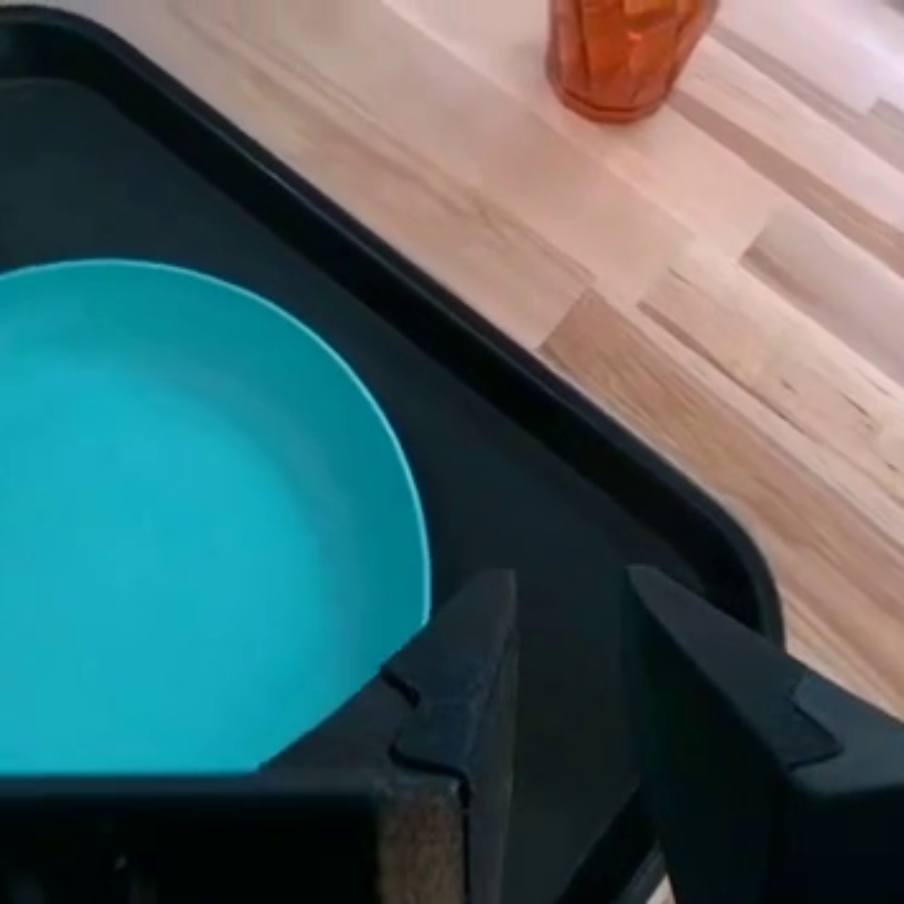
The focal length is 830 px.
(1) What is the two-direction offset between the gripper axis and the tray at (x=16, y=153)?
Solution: left: 226 mm and up: 55 mm
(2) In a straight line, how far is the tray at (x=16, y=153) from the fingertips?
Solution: about 373 mm
